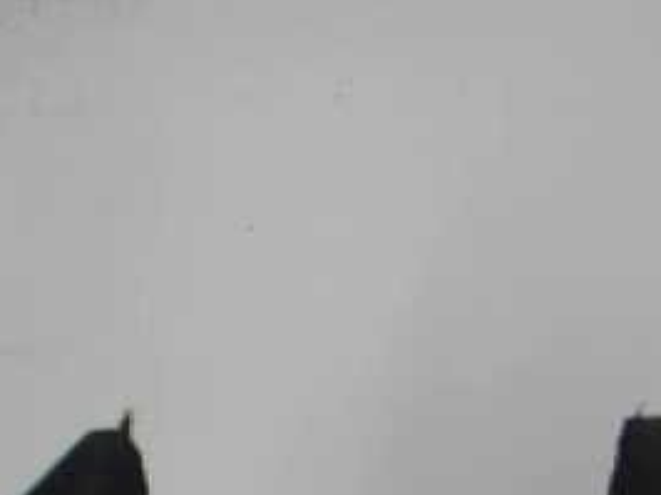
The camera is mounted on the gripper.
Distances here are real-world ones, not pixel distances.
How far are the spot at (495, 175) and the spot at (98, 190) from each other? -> Approx. 0.137 m
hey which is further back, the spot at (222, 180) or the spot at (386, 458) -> The spot at (222, 180)
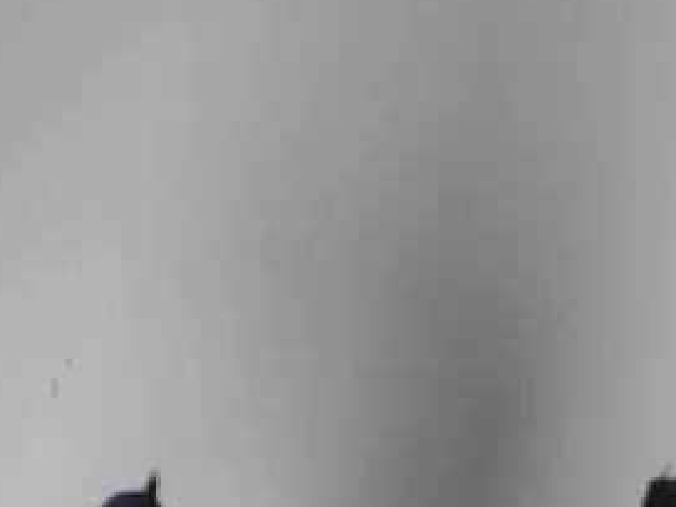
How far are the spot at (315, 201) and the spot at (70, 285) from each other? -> Approx. 0.073 m
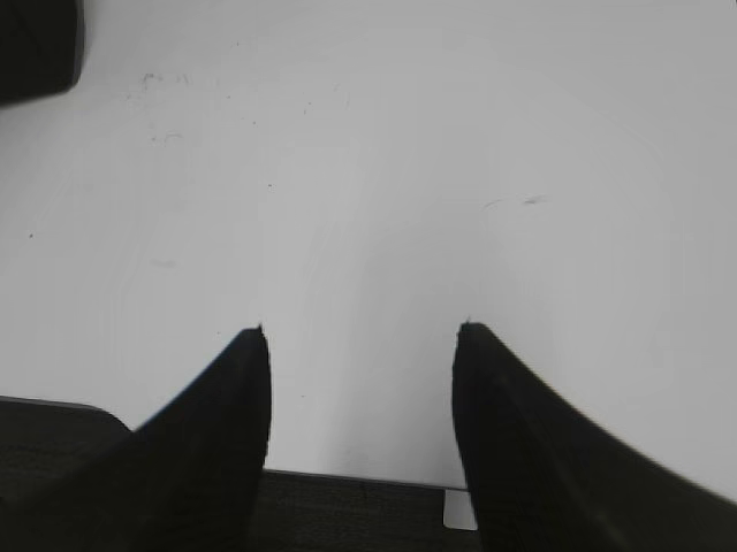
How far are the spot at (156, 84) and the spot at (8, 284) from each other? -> Approx. 0.174 m
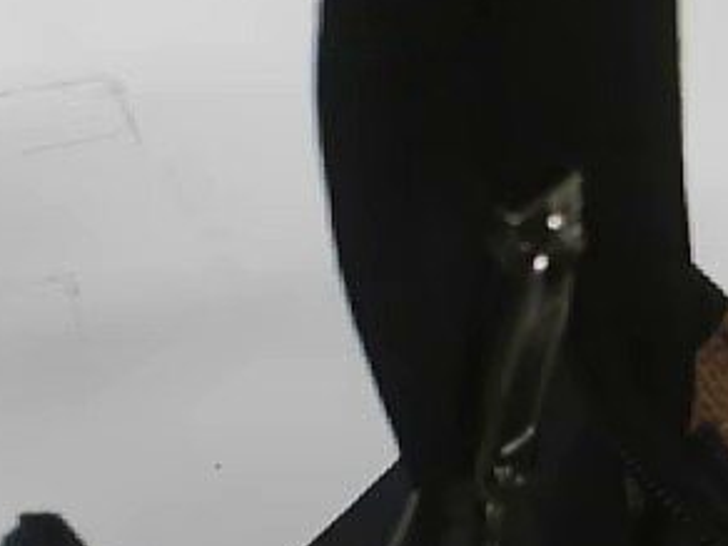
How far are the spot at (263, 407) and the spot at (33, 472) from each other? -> Approx. 0.063 m
